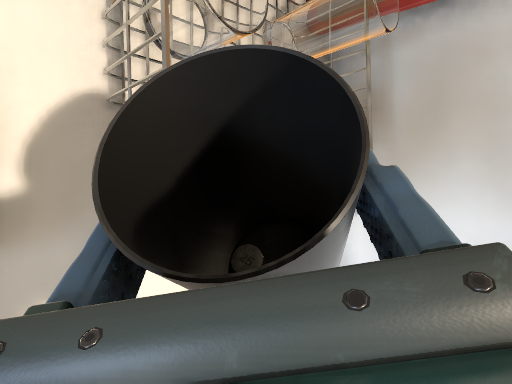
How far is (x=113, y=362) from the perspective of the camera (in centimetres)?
5.7

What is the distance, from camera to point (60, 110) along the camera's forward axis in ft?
0.849

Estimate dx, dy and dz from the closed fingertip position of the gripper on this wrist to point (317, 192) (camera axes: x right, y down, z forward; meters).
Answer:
(0.038, 0.007, 0.031)

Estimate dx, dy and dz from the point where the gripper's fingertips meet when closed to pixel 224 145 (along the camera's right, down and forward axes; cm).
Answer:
(-1.2, -1.7, 1.2)

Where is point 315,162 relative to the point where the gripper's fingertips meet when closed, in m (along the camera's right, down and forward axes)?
(0.032, -0.008, 0.007)

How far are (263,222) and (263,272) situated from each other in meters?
0.171

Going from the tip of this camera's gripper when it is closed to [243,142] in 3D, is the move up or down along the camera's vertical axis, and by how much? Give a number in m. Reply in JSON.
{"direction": "up", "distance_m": 0.018}

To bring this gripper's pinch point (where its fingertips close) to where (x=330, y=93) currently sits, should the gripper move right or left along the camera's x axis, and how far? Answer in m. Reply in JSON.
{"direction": "right", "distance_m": 0.029}

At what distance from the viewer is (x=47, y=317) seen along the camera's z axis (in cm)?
7.0

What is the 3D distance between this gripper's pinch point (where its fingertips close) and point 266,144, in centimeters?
2.5

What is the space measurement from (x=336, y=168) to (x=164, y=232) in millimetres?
79

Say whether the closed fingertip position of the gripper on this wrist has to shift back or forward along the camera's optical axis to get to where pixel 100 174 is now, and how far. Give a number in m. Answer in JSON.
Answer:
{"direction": "back", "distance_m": 0.048}

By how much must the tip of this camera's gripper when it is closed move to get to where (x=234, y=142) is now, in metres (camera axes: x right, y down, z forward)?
(-0.007, -0.018, 0.012)

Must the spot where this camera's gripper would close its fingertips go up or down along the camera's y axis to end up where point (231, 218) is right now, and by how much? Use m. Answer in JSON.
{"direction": "down", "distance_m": 0.025}

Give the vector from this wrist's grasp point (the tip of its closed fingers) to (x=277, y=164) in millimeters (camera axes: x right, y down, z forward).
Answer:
(15, -9, 30)

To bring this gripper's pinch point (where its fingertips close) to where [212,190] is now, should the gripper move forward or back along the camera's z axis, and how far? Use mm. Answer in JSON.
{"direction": "forward", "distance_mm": 33}

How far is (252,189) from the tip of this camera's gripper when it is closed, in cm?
5.4

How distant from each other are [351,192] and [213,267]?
13.8cm

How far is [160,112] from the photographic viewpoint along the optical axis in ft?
0.423

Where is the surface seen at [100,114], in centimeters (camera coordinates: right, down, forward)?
(-13.4, -6.7, 28.1)
